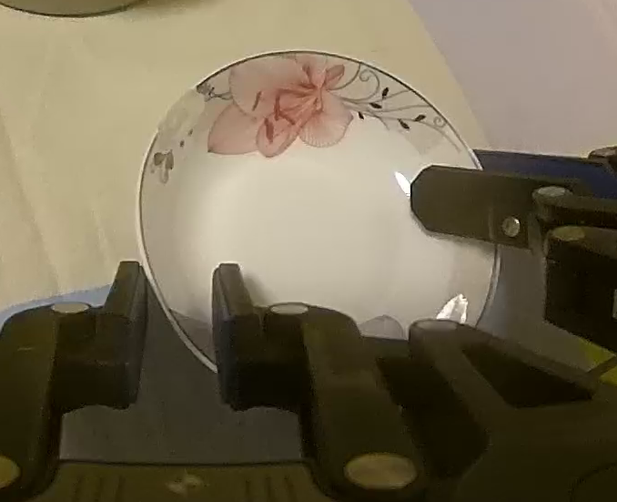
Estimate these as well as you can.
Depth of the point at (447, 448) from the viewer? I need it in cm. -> 8.2 cm
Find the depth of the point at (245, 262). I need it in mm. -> 186 mm
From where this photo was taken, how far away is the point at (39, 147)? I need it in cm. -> 18.5 cm
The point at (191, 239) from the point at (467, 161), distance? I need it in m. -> 0.084 m
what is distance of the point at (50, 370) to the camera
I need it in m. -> 0.082 m
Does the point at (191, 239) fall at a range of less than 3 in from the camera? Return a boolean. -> False
